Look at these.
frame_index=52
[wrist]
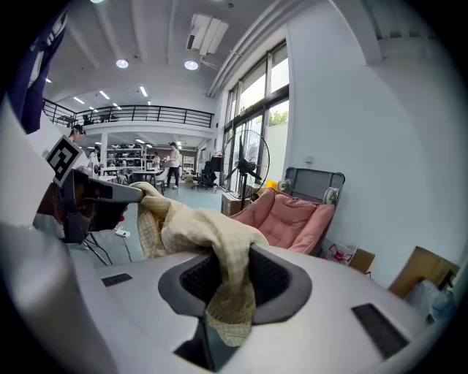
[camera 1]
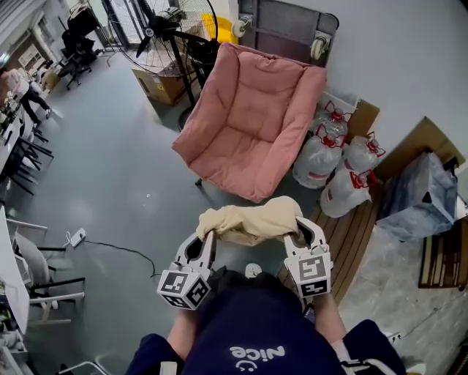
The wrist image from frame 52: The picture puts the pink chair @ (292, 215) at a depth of 0.8 m.
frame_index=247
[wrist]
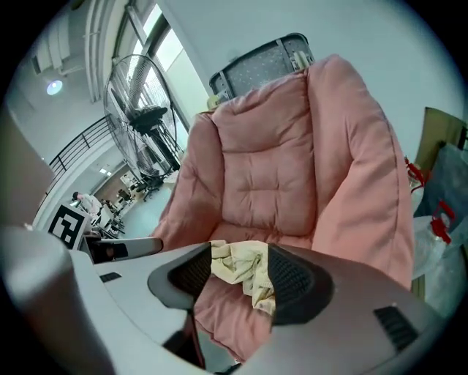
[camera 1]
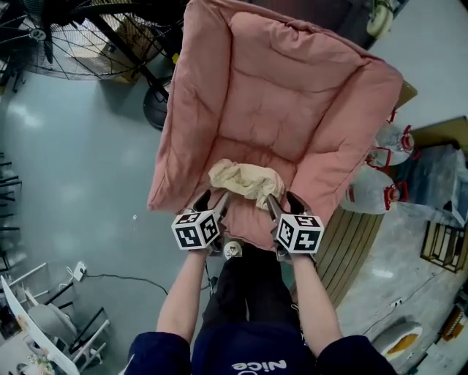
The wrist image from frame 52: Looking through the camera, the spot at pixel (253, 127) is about 2.8 m away.
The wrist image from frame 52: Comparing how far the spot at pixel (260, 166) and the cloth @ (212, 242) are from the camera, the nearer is the cloth @ (212, 242).
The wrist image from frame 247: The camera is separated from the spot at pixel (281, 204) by 0.3 m.
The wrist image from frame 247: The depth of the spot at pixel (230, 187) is 0.4 m.
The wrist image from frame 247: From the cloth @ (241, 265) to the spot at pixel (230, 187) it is 0.3 m.
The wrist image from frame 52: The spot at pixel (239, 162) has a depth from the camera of 1.2 m.
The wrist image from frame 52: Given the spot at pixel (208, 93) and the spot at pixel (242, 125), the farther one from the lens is the spot at pixel (208, 93).
